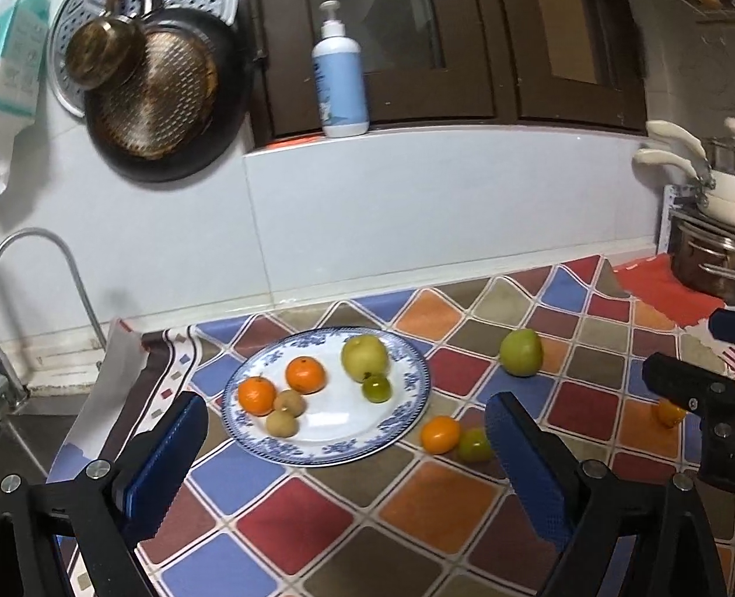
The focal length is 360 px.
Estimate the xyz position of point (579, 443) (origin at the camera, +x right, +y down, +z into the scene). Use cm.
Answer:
(18.8, 12.6, 25.6)

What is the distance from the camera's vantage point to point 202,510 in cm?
23.3

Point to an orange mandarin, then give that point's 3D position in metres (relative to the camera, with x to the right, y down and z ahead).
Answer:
[441, 434], at (0.060, 0.108, 0.268)

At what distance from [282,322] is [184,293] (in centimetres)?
14.8

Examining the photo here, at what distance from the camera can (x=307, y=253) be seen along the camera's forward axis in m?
0.46

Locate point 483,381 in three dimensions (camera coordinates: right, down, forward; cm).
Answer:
(12.2, 8.6, 35.5)

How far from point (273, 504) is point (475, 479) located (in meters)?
0.16

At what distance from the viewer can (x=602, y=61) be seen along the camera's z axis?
45.9cm

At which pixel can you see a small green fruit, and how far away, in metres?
[476,445], 0.257 metres

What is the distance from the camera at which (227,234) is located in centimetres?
42.9

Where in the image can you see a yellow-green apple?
(365, 357)

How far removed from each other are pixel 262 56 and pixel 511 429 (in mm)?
496

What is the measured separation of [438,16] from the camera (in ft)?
1.33

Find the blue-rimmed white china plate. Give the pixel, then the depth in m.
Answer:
(412,383), 0.351 m

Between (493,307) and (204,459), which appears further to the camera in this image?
(493,307)

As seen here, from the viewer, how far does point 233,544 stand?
0.21m

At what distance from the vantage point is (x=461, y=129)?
16.68 inches

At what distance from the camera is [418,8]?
0.41m

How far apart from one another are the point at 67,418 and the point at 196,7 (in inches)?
22.63

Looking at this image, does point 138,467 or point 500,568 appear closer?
point 138,467

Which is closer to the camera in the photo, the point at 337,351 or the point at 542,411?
the point at 542,411
